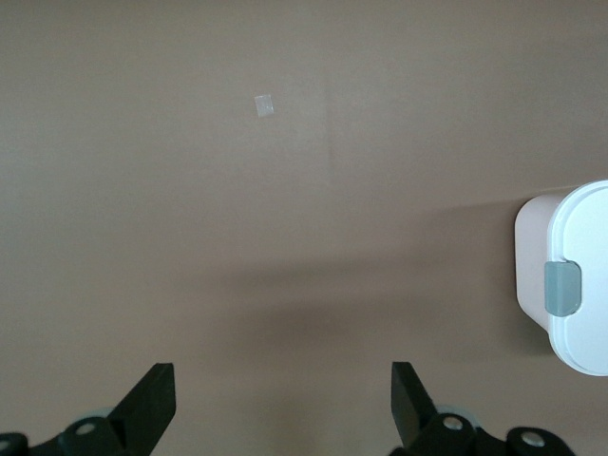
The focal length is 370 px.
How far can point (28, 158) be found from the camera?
0.57 metres

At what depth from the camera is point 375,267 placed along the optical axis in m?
0.58

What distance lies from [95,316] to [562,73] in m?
0.82

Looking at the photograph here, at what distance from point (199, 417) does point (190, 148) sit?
0.45 meters

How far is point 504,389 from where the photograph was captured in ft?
1.99

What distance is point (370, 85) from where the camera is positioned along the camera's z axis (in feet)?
1.76

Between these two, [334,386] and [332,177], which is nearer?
[332,177]

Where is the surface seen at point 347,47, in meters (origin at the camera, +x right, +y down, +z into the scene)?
(0.058, -0.268, 0.530)

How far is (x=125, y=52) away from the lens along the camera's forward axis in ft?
1.78

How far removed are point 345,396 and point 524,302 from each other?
0.32 meters

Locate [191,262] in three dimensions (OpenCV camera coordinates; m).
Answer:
(-0.185, 0.049, 0.590)

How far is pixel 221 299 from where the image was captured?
0.60 meters

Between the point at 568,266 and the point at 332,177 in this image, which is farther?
the point at 332,177

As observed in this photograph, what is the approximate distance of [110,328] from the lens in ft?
2.01

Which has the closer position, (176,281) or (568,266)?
(568,266)

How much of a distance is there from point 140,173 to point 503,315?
617mm

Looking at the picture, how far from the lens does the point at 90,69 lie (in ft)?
1.79

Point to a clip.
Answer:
(560, 288)
